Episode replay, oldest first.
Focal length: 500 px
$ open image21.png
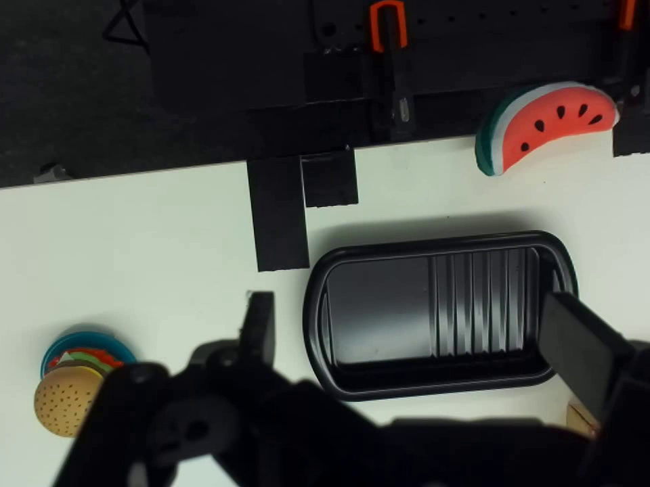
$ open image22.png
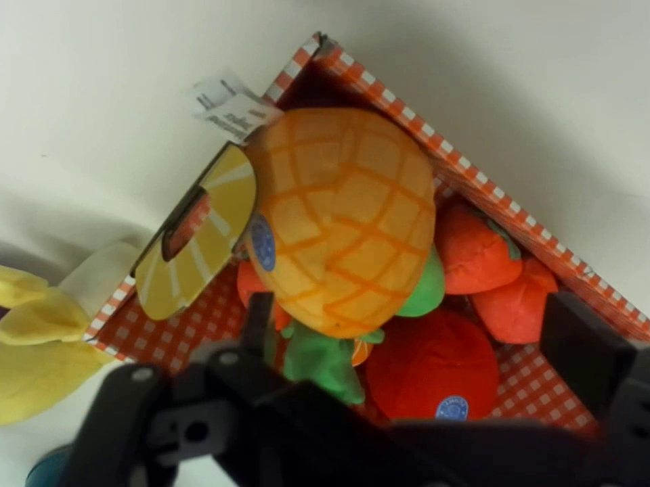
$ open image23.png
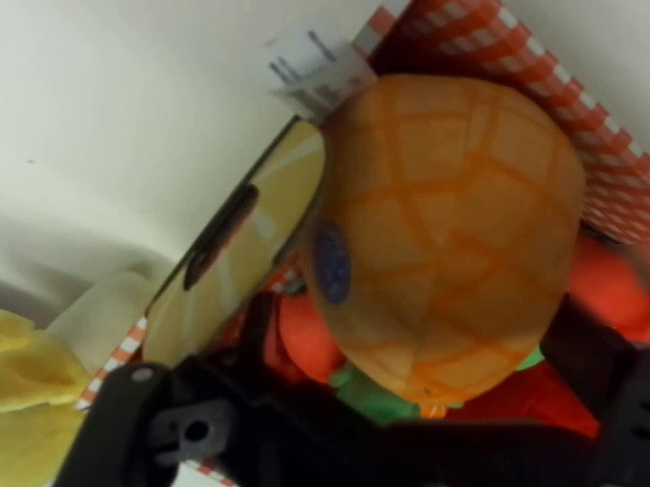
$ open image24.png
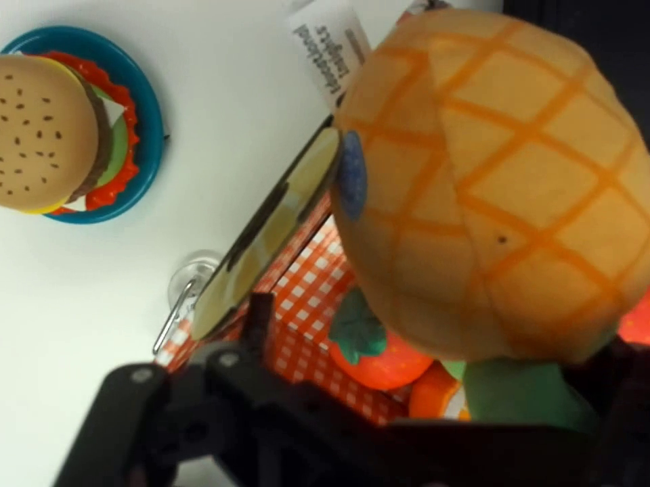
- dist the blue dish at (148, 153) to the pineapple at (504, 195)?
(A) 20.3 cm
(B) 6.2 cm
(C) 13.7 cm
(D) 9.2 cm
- A
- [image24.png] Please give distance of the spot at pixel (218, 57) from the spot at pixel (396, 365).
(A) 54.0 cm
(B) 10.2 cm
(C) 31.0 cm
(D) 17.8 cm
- D
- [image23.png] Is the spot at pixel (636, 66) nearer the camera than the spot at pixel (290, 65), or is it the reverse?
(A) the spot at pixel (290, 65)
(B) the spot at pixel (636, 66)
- A
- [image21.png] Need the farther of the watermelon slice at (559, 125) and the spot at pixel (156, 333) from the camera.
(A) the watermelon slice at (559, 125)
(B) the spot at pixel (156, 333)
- B
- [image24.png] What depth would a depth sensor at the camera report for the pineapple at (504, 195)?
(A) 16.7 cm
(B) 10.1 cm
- B
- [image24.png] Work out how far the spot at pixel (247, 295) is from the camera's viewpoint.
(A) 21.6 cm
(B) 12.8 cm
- B
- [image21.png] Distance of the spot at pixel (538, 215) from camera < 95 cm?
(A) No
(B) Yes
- B
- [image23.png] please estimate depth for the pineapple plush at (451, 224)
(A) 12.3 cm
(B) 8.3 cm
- A
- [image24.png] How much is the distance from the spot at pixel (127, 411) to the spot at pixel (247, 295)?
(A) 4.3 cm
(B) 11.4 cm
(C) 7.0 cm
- A
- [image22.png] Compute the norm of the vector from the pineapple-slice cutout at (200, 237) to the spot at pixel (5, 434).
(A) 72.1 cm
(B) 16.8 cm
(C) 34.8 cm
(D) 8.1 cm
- C
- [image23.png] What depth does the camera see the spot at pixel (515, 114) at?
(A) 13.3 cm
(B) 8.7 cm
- A
